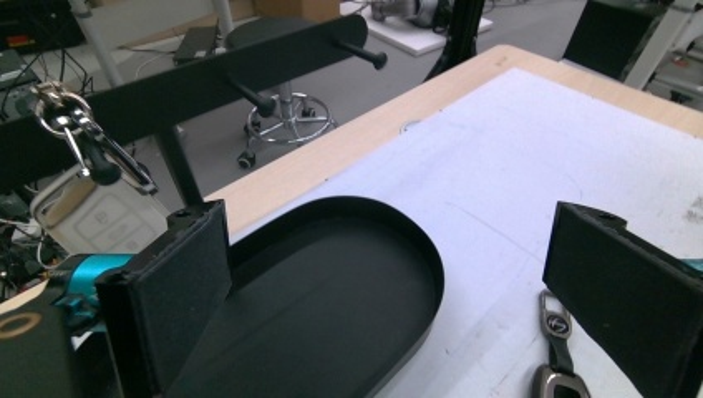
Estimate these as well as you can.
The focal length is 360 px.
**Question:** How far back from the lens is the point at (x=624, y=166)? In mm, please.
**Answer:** 412 mm

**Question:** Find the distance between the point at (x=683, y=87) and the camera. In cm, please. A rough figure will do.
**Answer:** 163 cm

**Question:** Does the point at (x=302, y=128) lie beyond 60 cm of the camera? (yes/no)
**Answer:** yes

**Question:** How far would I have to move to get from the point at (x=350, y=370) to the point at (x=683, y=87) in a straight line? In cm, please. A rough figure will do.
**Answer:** 215 cm

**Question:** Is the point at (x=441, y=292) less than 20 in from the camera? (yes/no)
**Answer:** yes

